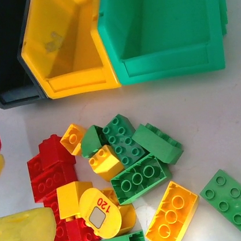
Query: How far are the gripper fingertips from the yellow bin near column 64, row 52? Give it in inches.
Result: The yellow bin near column 64, row 52 is 12.7 inches away.
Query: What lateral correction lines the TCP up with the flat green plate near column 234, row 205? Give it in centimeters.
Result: Looks like 7.1 centimeters right.
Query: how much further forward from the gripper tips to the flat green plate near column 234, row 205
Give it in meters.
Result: 0.085 meters along the approach axis.
